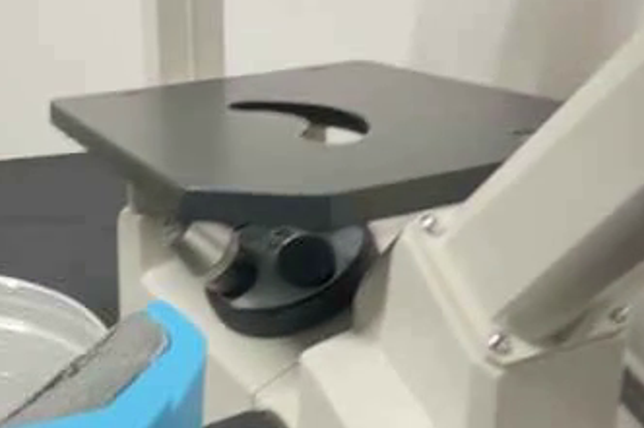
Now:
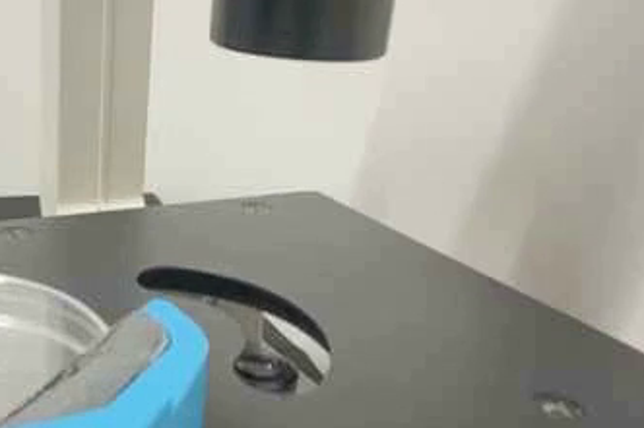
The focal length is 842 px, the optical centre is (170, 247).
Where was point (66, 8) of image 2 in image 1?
out of view
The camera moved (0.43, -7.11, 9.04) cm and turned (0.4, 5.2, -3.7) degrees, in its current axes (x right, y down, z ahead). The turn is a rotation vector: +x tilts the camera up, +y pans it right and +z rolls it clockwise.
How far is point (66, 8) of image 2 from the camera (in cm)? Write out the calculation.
In image 1: out of view, so can't triangulate
Depth ≈ 34.7 cm
